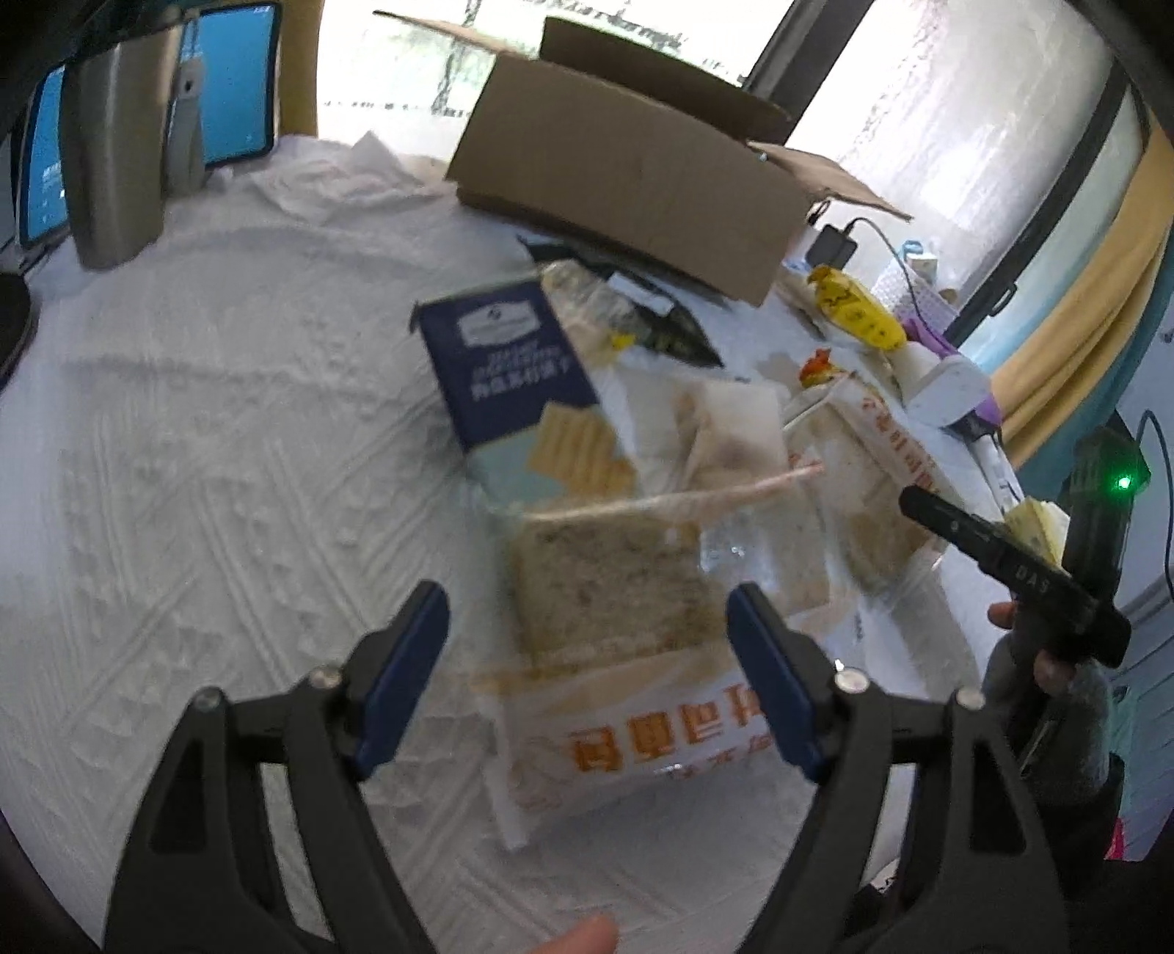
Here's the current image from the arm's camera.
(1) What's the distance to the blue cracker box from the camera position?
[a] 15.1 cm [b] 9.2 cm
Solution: [a]
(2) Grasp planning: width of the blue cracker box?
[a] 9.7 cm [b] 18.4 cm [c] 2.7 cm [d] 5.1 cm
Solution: [d]
